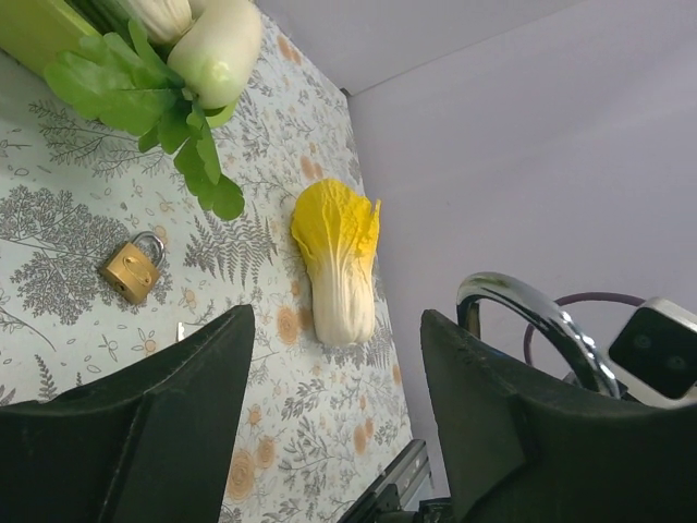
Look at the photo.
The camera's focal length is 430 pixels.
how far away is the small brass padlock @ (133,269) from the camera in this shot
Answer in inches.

12.2 inches

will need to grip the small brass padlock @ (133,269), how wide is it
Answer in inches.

1.5 inches

